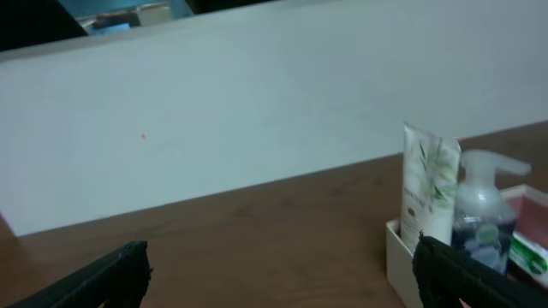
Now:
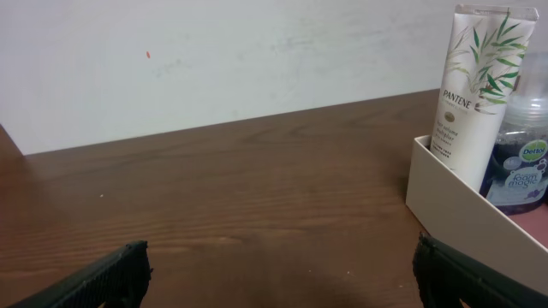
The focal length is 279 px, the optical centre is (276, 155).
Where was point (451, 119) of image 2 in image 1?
[412, 214]
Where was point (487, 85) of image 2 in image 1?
[434, 192]
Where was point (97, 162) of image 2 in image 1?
[93, 242]
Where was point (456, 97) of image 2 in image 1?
[414, 195]
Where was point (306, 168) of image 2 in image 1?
[295, 242]
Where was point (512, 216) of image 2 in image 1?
hidden
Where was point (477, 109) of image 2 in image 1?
[430, 210]
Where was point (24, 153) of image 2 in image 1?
[18, 234]
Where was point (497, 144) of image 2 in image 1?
[454, 233]
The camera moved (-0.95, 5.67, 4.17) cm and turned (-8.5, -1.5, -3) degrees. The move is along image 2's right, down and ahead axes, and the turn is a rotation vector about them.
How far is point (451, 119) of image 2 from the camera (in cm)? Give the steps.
In image 1: (412, 214)
Lens distortion: small
Corrected for the turn = (412, 214) rotated by (8.5, 1.5, 3) degrees = (416, 179)
Disparity in y = 179 - 119 = 60 px
Pixels from centre = 179 - 155 = 24 px
Depth = (focal length · move down - pixels from centre · move ahead) / disparity = (279 · 5.67 - 24 · 4.17) / 60 = (1581.93 - 100.08) / 60 = 1481.85 / 60 = 24.7 cm
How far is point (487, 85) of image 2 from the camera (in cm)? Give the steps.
In image 1: (434, 192)
Lens distortion: small
Corrected for the turn = (434, 192) rotated by (8.5, 1.5, 3) degrees = (441, 159)
Disparity in y = 159 - 85 = 74 px
Pixels from centre = 159 - 155 = 4 px
Depth = (focal length · move down - pixels from centre · move ahead) / disparity = (279 · 5.67 - 4 · 4.17) / 74 = (1581.93 - 16.68) / 74 = 1565.25 / 74 = 21.2 cm
